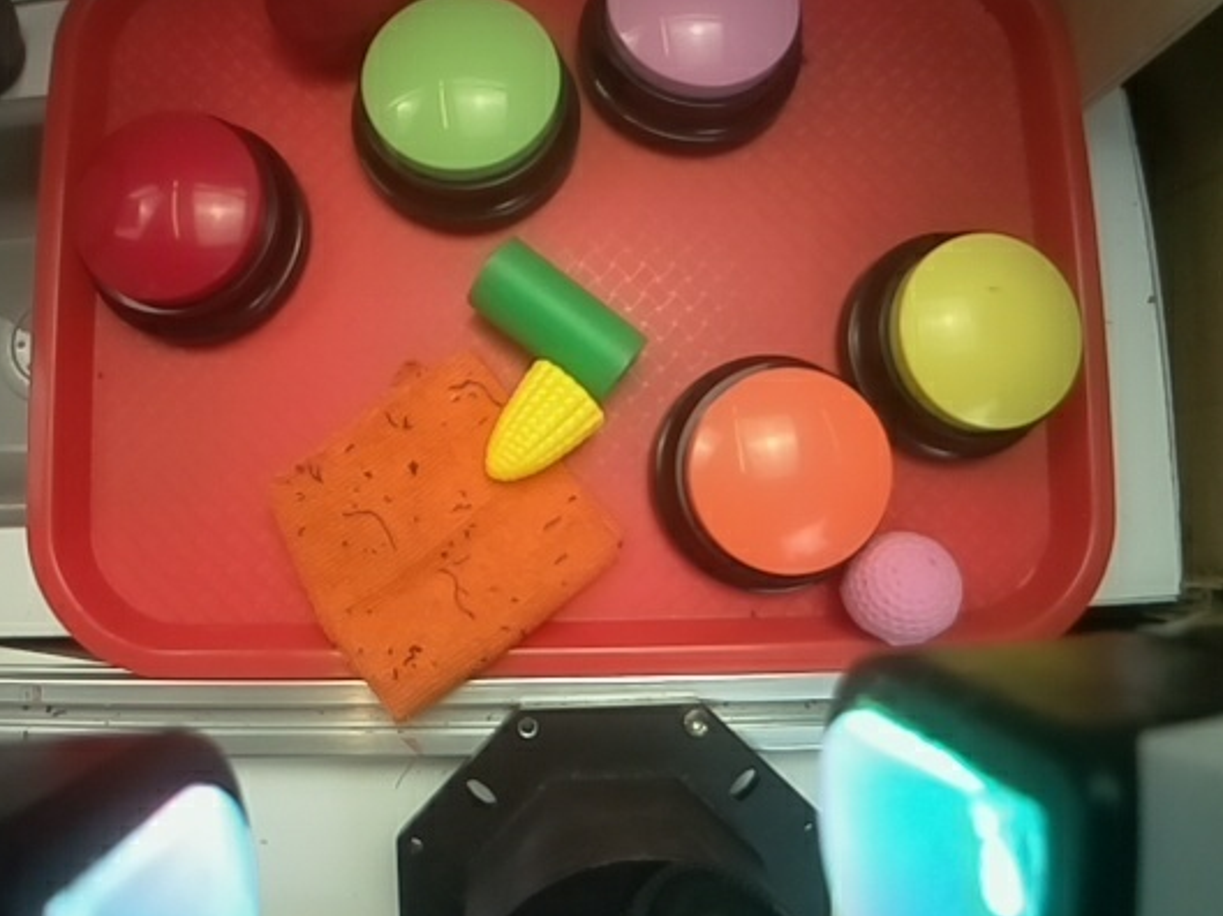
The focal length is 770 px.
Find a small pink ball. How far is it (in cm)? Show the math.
Location: (907, 586)
Opposite edges: (864, 630), (946, 548)
Size in the image = √((946 − 864)² + (630 − 548)²) = 116 px
Real size ≈ 4.0 cm
Distance from the camera = focal length × real size ÷ size in the image = 770 × 4.0 ÷ 116 = 26.6 cm
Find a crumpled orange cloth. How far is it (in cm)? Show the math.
Location: (440, 533)
Opposite edges: (347, 428), (520, 639)
Size in the image = √((520 − 347)² + (639 − 428)²) = 273 px
Real size ≈ 9.6 cm
Distance from the camera = focal length × real size ÷ size in the image = 770 × 9.6 ÷ 273 = 27.1 cm
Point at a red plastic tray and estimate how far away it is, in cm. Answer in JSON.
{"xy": [100, 565], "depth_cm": 28.2}
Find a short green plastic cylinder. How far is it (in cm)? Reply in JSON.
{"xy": [558, 318], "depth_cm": 26.4}
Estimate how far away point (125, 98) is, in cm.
29.0
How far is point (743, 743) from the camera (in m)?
0.26
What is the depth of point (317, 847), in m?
0.28
